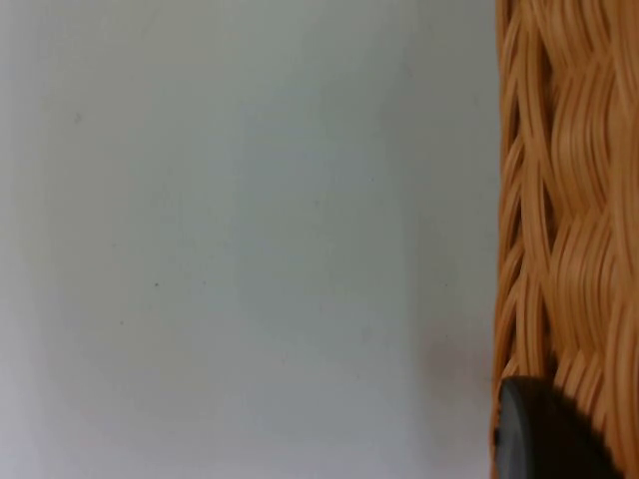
Tell me how far into the scene the surface at (x=343, y=342) sits, measured from the camera.
Options: 78.8 cm | 132.1 cm | 28.0 cm | 47.0 cm
28.0 cm
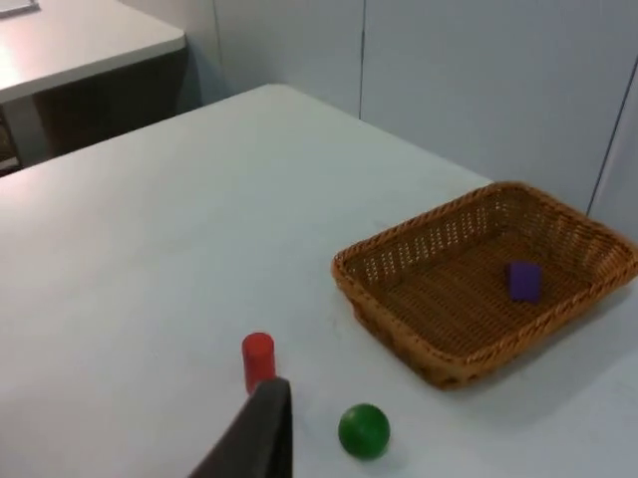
Tell me how far into the scene the surface at (x=628, y=337) sits, measured from the camera.
Options: 135.0 cm | 63.3 cm | 92.4 cm
63.3 cm
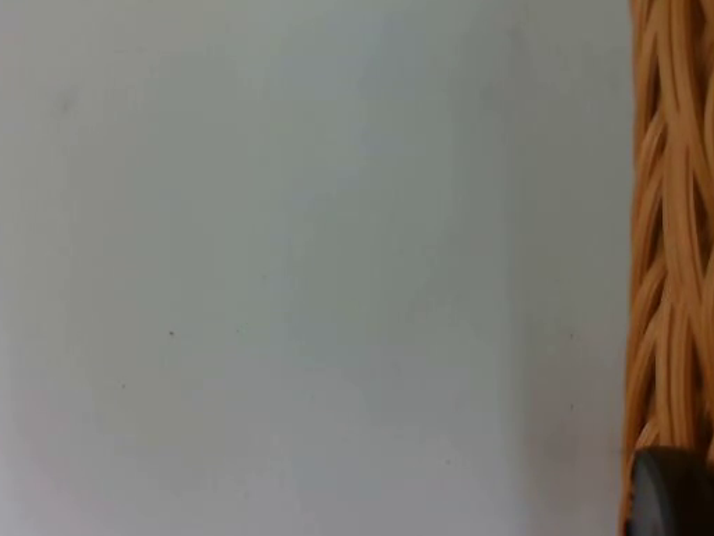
Tell me how far into the scene the surface at (x=614, y=435) sits, measured from the camera.
Options: 21.7 cm | 30.7 cm | 43.3 cm
30.7 cm
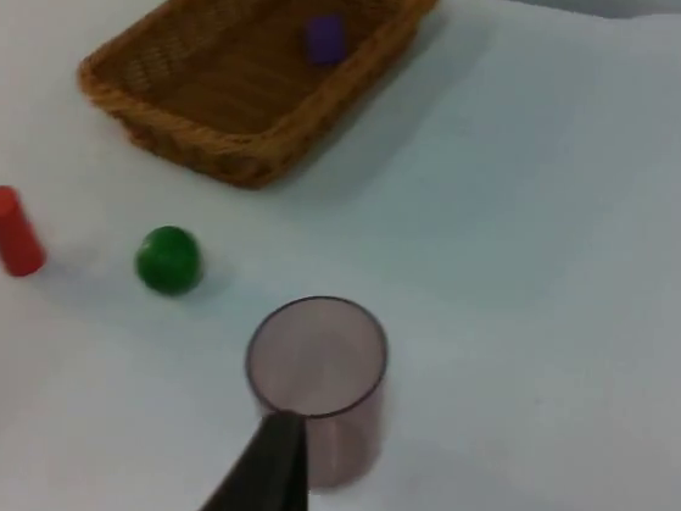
Tell me how far into the scene the surface at (x=606, y=418) sits, measured from the camera.
Options: 43.3 cm | 94.2 cm
43.3 cm
